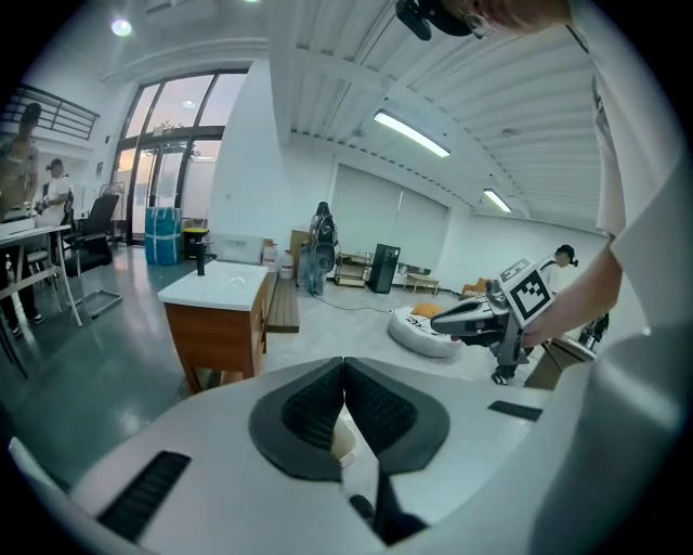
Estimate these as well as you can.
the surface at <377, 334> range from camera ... 1.93 m
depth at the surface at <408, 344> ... 1.71 m
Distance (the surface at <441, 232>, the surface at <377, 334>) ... 3.85 m
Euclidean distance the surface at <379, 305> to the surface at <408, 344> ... 1.13 m
